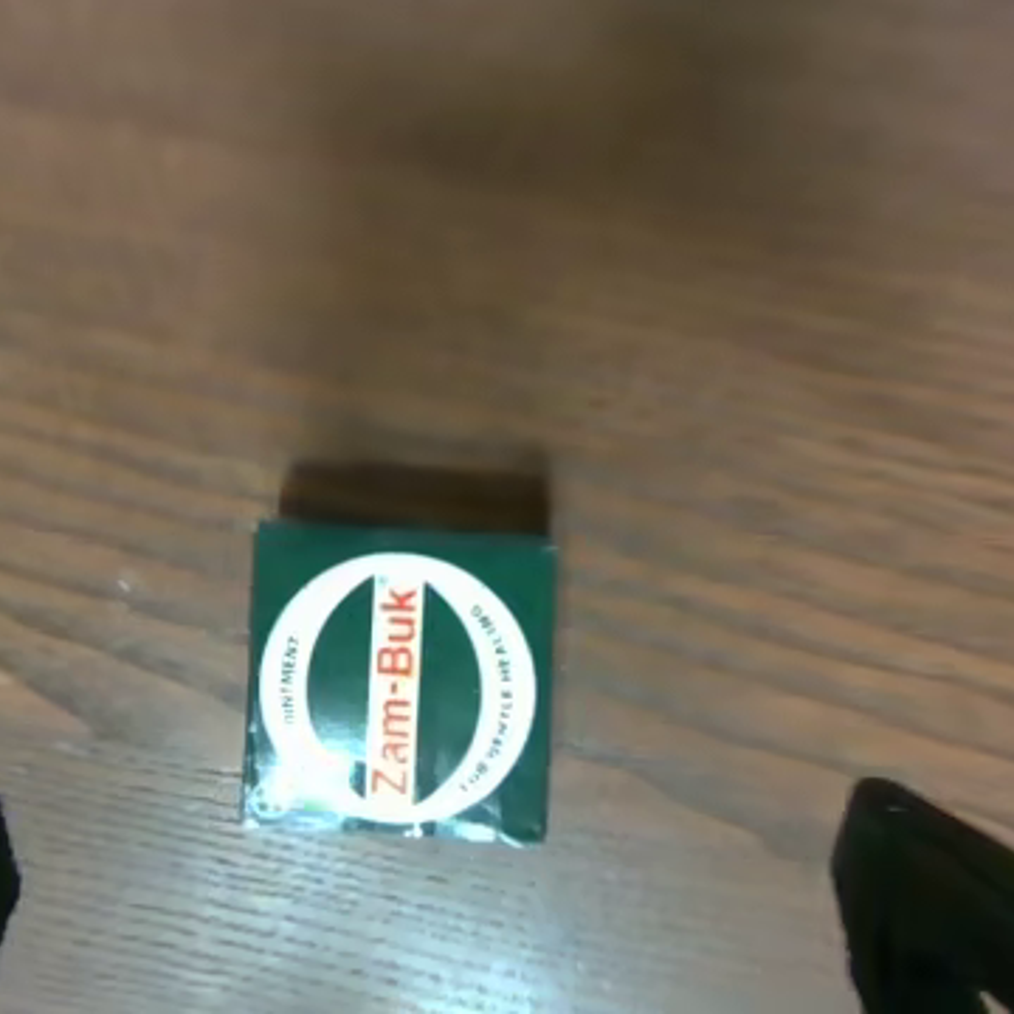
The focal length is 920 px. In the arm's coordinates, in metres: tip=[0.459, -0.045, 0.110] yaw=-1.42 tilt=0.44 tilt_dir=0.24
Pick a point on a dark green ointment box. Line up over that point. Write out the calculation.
Dark green ointment box: at (398, 733)
Spot straight below the gripper: (415, 668)
Gap right in the image: about -0.003 m
Gap up in the image: about -0.014 m
Image right, in the arm's axes = (cos(yaw), sin(yaw)) = (cos(-1.42), sin(-1.42)) = (0.150, -0.989)
Image up, in the arm's axes = (-sin(yaw), cos(yaw)) = (0.989, 0.150)
Move = gap right * image right + gap up * image up = -0.003 * (0.150, -0.989) + (-0.014) * (0.989, 0.150) = (-0.014, 0.001) m
New position = tip + move = (0.459, -0.045) + (-0.014, 0.001) = (0.445, -0.044) m
Length of the move = sqrt((-0.014)^2 + 0.001^2) = 0.014 m
Lined up before moving (within 0.02 m)? 0.014 < 0.02, so yes
